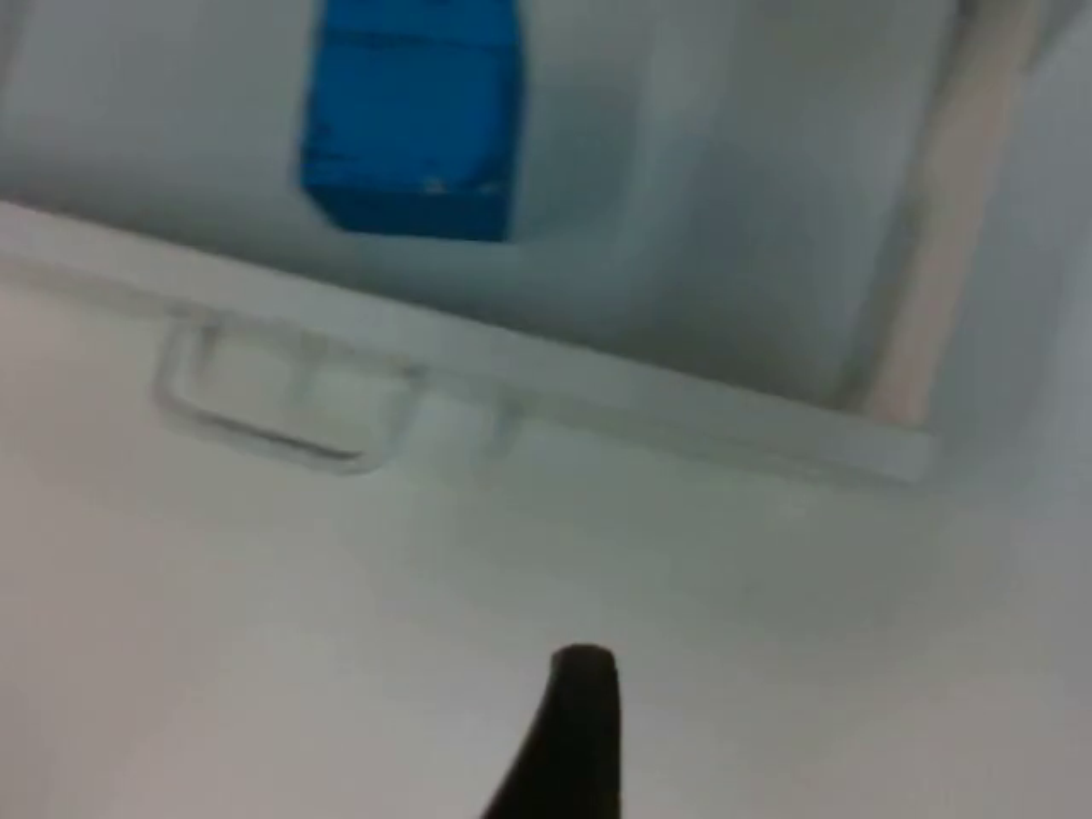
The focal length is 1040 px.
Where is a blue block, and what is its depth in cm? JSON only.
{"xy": [413, 116], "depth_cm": 25.7}
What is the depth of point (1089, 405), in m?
0.304
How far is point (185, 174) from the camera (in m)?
0.324
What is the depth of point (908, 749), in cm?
29.1
